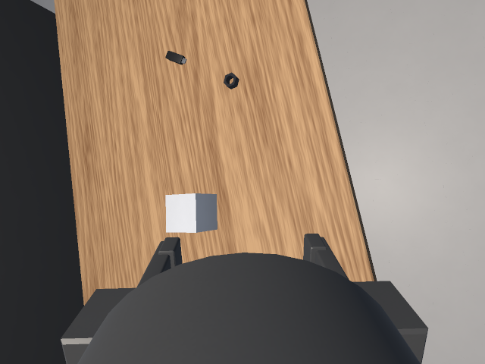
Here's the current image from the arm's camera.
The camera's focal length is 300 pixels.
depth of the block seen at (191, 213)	40.7 centimetres.
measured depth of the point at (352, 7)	98.3 centimetres.
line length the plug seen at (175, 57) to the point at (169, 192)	22.2 centimetres.
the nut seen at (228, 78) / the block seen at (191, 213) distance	20.6 centimetres.
